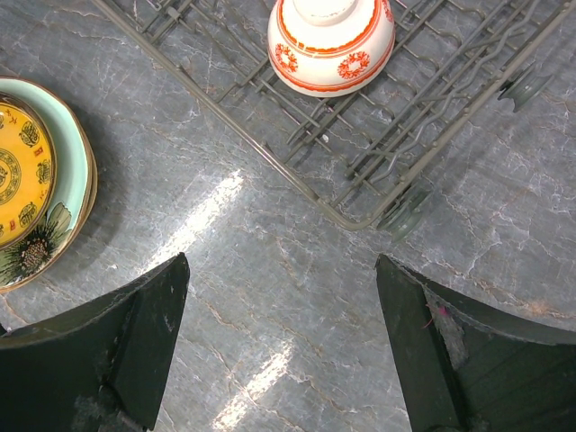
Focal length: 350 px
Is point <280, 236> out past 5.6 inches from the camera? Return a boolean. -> true
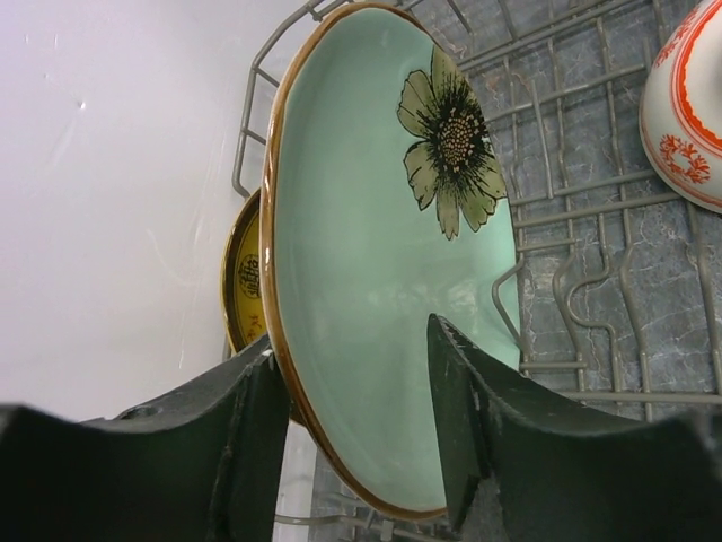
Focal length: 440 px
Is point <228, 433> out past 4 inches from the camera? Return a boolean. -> false
